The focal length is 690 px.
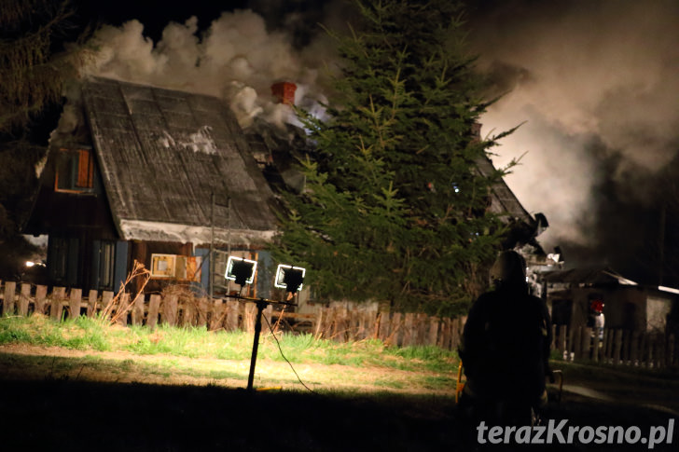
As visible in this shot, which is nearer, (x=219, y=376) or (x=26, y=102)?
(x=219, y=376)

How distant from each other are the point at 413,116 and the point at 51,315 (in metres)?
9.26

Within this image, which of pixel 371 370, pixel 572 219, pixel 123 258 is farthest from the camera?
pixel 572 219

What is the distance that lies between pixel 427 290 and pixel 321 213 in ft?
10.7

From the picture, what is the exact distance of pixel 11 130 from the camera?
2150 cm

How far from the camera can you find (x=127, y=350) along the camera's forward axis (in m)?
12.1

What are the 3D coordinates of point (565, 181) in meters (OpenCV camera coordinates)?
(12.39, -2.45, 37.97)

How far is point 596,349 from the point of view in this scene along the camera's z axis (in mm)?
18938

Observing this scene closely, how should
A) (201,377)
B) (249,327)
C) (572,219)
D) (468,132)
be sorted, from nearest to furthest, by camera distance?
1. (201,377)
2. (249,327)
3. (468,132)
4. (572,219)

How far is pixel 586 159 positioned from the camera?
38469 mm

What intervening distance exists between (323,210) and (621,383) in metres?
7.64

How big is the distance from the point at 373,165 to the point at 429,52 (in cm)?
349

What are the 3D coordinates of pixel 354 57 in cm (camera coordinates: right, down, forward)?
(38, -413, 1697)

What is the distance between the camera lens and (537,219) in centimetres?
2573

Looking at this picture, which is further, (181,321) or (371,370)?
(181,321)

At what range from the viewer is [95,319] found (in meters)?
13.8

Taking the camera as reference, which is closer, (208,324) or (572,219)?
(208,324)

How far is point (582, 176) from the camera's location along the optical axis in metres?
38.2

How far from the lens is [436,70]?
1673 cm

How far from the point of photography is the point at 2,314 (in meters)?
14.3

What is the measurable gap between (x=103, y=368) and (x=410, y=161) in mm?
9283

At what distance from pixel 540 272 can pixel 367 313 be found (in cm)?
1611

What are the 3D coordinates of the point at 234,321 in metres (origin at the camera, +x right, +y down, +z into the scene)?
(-2.26, 2.07, 14.93)
